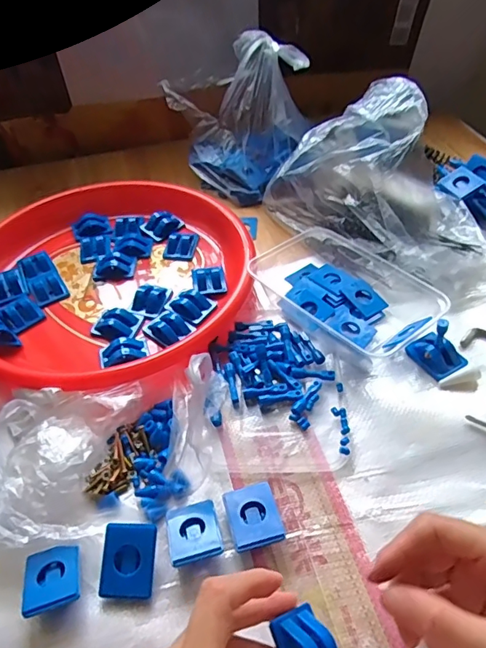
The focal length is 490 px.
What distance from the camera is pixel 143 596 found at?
0.312 meters

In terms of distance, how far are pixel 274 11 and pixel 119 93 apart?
0.813 feet

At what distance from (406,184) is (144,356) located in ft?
1.195

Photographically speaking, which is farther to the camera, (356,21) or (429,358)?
(356,21)

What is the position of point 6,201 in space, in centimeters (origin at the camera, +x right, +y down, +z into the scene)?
(-32.9, -17.0, 68.4)

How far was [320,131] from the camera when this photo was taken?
541 mm

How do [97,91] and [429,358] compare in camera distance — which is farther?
[97,91]

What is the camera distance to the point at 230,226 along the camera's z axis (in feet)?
1.784

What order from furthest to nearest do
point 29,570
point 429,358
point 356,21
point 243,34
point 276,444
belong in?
point 356,21 > point 243,34 > point 429,358 > point 276,444 > point 29,570

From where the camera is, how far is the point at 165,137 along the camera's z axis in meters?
0.756

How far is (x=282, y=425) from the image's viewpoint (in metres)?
0.400

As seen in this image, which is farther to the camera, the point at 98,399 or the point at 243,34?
the point at 243,34

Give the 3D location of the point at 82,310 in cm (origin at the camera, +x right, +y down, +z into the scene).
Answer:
(-16.4, -1.4, 50.0)

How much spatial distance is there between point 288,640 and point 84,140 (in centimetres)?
71.8

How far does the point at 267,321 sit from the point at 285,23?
1.617 ft

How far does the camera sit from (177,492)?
35.9 centimetres

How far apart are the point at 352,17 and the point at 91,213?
46.8cm

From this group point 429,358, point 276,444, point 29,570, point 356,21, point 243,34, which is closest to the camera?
point 29,570

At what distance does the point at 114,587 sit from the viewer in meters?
0.316

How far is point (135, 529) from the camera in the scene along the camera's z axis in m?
0.327

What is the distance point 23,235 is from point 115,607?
1.352 ft

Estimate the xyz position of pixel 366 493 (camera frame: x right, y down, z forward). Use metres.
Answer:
(0.090, 0.123, 0.358)

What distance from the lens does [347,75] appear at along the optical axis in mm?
766
